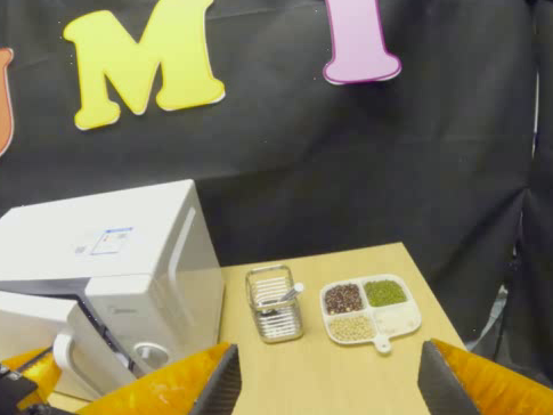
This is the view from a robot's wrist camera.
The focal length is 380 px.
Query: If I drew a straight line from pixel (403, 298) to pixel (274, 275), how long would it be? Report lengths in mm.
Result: 255 mm
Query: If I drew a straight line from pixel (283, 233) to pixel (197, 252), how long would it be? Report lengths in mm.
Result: 335 mm
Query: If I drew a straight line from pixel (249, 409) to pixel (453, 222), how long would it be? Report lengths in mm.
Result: 713 mm
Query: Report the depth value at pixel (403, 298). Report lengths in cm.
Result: 62.9 cm
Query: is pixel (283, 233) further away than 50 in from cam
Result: no
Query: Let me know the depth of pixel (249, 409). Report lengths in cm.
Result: 45.8 cm
